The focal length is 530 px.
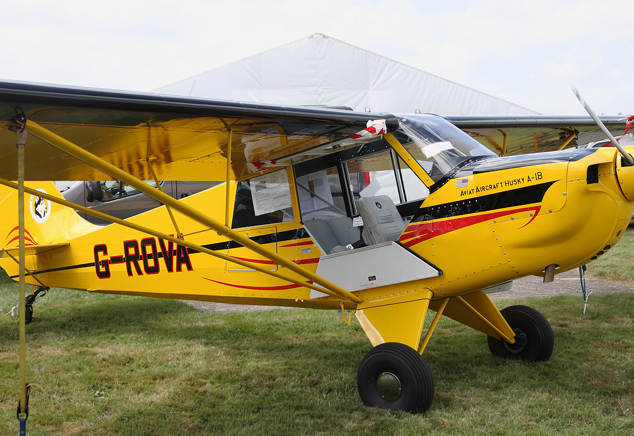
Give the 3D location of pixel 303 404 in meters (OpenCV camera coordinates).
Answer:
(-0.11, 1.55, 4.33)

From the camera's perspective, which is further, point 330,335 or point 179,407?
point 330,335

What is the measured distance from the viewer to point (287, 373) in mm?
5169

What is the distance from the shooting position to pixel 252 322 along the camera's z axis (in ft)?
24.2

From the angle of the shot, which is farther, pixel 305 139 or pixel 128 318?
pixel 128 318

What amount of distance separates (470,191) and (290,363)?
2608mm

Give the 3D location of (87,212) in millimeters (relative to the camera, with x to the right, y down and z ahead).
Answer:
(-1751, -40, 3962)

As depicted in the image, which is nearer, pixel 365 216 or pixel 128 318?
pixel 365 216

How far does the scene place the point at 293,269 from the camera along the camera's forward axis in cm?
431

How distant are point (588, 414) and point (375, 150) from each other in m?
2.73

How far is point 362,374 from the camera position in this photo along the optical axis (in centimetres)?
427

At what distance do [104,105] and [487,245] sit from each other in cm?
295

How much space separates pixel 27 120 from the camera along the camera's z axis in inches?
121

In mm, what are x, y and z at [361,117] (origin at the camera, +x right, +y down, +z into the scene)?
(365, -839, 4463)

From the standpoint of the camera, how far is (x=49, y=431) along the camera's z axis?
3813mm

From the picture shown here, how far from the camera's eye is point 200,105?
3.61 metres

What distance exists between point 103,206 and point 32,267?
16.7 ft

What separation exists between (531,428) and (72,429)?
3345mm

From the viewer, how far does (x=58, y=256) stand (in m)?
7.08

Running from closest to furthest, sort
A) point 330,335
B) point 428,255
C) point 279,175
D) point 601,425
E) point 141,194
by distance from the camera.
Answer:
point 601,425 < point 428,255 < point 279,175 < point 330,335 < point 141,194

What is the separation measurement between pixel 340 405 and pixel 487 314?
6.13ft

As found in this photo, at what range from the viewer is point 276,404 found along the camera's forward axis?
4.35 m

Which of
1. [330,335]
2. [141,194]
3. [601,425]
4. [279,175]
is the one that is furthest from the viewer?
[141,194]
